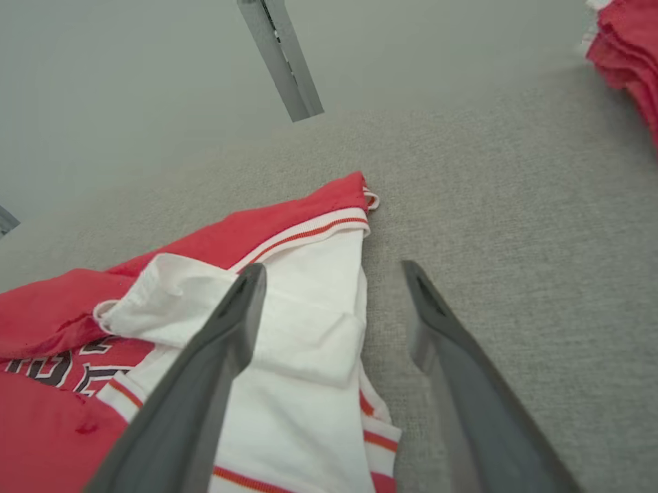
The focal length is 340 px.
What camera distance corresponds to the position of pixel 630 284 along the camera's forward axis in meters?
0.137

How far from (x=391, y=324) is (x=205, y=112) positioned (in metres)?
0.716

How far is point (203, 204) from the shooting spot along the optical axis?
307mm

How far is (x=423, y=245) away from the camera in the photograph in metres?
0.186

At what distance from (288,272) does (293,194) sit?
100 mm

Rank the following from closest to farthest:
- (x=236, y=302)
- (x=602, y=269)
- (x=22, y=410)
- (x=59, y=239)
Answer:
(x=236, y=302) → (x=602, y=269) → (x=22, y=410) → (x=59, y=239)

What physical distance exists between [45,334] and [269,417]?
19.7cm

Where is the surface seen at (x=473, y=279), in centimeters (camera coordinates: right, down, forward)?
(6.8, 1.6, 16.3)

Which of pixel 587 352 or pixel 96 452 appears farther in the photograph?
pixel 96 452

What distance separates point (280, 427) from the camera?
130mm

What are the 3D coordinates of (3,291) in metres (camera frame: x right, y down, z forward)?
(-0.353, 0.049, 0.345)

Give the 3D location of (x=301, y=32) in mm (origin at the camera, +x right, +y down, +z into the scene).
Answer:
(-49, -375, 585)

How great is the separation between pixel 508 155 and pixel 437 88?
5.56 inches

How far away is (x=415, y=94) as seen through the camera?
1.079 ft

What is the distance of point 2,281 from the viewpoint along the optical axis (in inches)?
14.51

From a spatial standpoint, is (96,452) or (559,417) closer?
(559,417)

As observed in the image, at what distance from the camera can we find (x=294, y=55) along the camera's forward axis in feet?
2.030

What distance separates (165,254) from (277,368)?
0.078 meters

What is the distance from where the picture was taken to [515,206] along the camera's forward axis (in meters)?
0.183

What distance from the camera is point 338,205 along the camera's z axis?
7.80 inches

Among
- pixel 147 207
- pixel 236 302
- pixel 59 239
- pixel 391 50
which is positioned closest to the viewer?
pixel 236 302

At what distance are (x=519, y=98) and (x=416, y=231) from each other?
5.96 inches

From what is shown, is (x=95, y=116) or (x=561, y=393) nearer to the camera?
(x=561, y=393)
